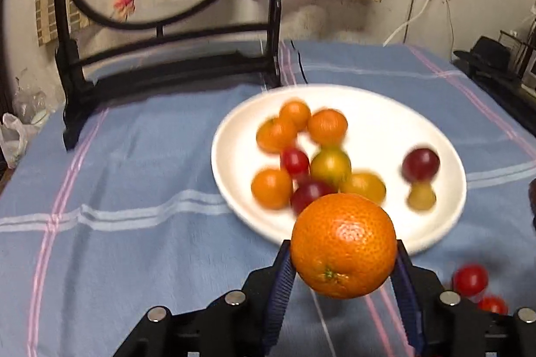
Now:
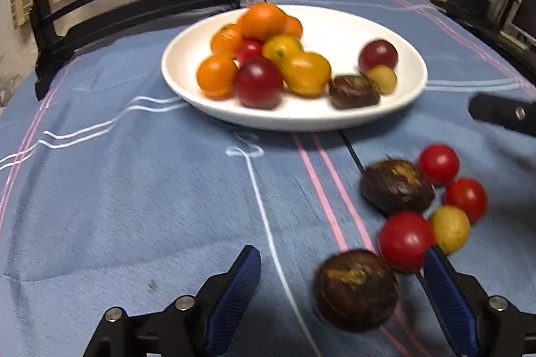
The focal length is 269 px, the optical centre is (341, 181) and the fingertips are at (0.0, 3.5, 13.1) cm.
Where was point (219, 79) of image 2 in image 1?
[275, 194]
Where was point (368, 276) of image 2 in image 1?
out of view
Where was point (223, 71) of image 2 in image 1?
[279, 186]
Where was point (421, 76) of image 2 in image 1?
[462, 187]
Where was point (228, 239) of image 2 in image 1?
out of view
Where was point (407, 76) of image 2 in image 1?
[449, 187]
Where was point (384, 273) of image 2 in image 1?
out of view
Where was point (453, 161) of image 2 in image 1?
[483, 280]
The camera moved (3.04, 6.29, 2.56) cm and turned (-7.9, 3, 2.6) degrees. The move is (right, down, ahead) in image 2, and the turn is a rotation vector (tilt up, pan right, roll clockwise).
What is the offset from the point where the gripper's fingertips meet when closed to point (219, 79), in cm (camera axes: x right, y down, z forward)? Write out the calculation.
In image 1: (275, 194)
Lens distortion: too large to triangulate
Depth ≈ 17.6 cm
Right of the camera ≈ -9.2 cm
Down from the camera ≈ -7.7 cm
Offset = (right, down, depth) − fingertips = (-9.2, -7.7, 17.6) − (0.0, 3.5, 13.1) = (-9.2, -11.2, 4.5) cm
If I closed now, would that point be between the fingertips? no
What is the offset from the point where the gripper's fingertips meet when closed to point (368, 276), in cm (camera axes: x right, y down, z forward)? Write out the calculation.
In image 1: out of view, so can't triangulate
Depth ≈ 11.5 cm
Right of the camera ≈ 1.2 cm
Down from the camera ≈ 4.3 cm
Offset = (right, down, depth) − fingertips = (1.2, 4.3, 11.5) − (0.0, 3.5, 13.1) = (1.2, 0.8, -1.6) cm
If I closed now, would that point be between the fingertips? yes
